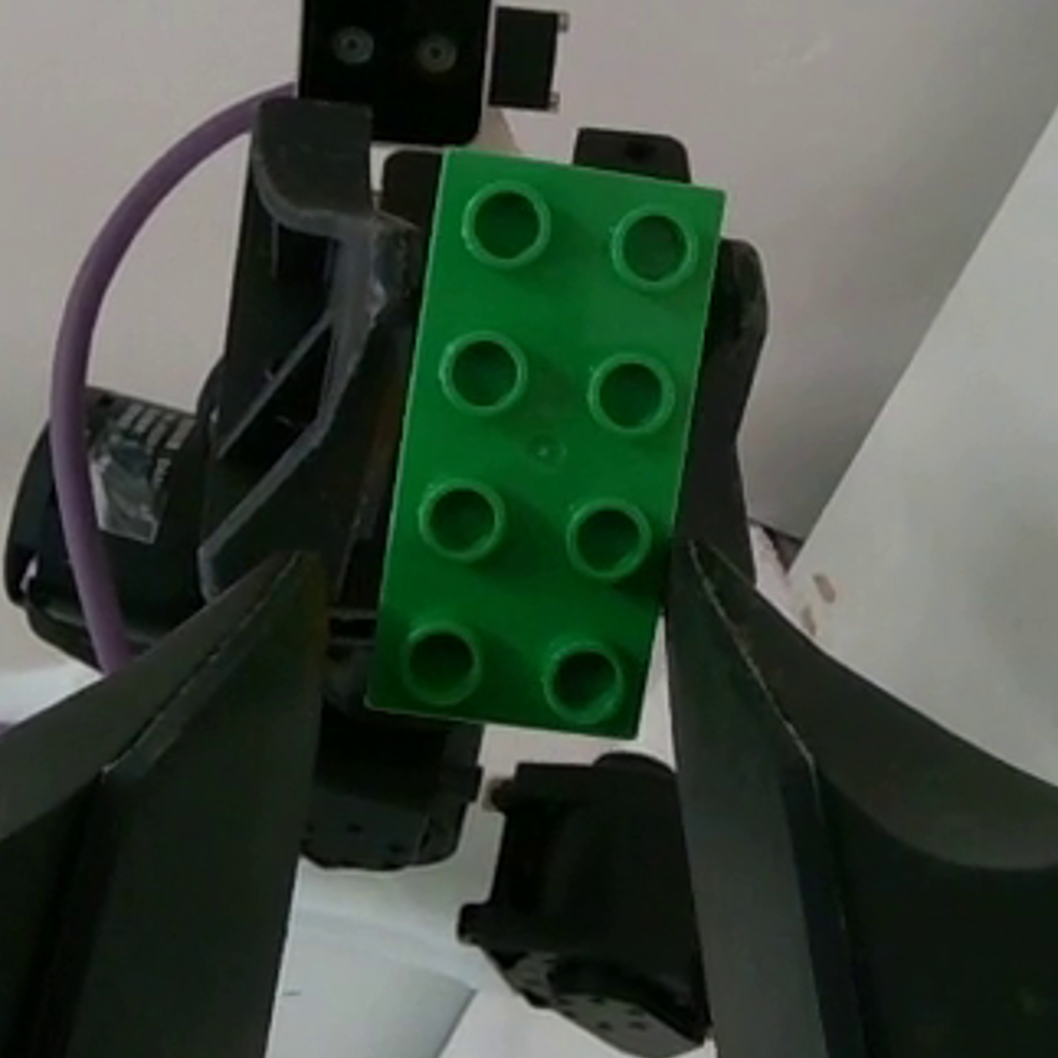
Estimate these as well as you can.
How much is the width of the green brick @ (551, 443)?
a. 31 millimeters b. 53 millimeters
a

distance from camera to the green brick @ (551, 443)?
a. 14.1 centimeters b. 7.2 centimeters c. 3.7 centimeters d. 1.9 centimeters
a

